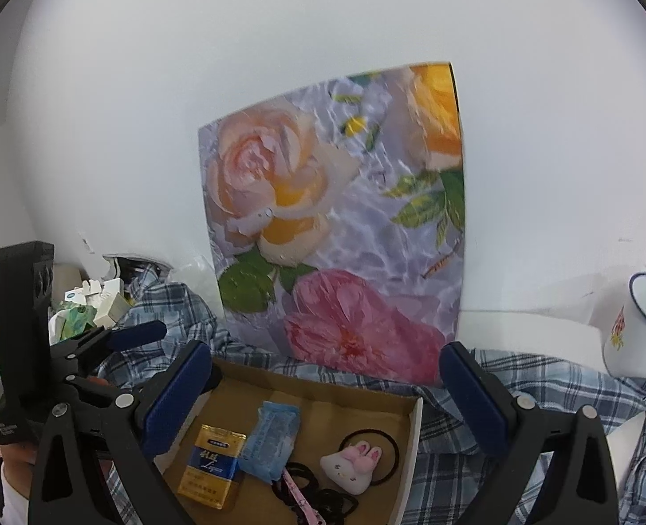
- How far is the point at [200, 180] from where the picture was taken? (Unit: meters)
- 0.373 m
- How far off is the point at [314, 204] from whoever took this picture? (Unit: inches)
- 9.7 in
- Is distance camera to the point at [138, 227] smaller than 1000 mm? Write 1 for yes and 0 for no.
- 1
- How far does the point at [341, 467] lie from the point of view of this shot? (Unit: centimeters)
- 17.1 cm
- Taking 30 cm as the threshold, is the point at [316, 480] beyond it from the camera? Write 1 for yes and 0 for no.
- 0
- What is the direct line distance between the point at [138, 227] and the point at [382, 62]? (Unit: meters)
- 0.576 m
